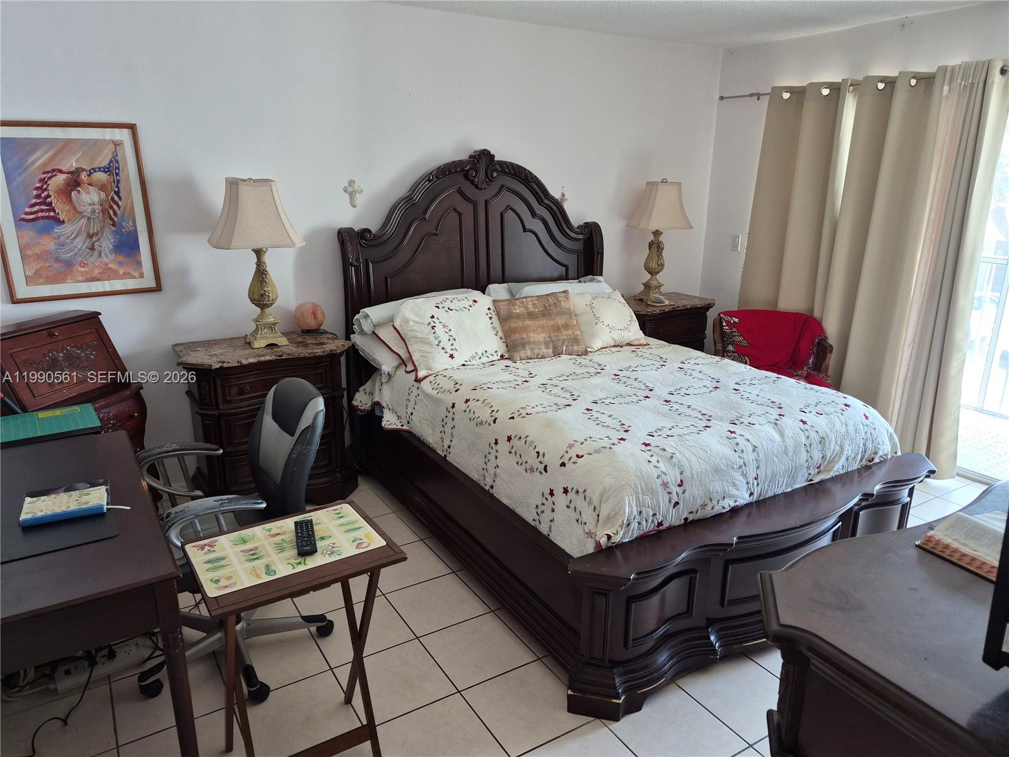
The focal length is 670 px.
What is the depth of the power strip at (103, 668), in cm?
222.3
